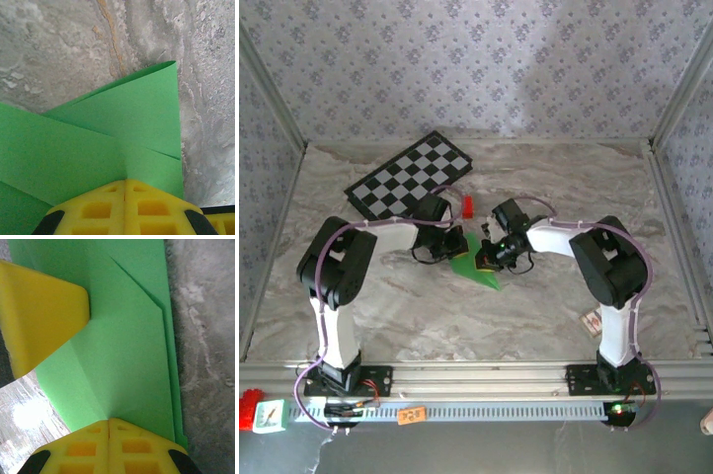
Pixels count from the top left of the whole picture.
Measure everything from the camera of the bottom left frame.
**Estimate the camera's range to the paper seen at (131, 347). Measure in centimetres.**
7.2 centimetres

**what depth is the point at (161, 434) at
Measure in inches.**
3.0 inches

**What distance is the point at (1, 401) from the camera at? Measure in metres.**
0.198 metres

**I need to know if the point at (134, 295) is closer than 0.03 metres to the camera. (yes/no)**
no

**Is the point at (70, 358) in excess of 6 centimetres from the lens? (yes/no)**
yes

